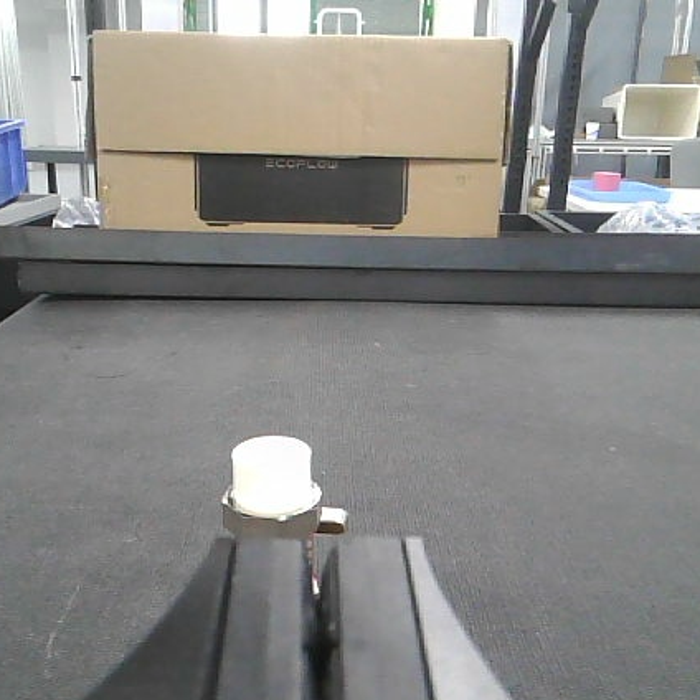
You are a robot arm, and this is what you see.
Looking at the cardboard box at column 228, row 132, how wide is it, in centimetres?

About 21.0 cm

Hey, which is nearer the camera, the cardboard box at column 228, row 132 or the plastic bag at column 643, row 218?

The cardboard box

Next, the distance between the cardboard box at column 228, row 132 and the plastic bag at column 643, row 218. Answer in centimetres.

About 63.1 cm

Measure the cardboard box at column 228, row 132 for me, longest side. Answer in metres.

About 0.450 m

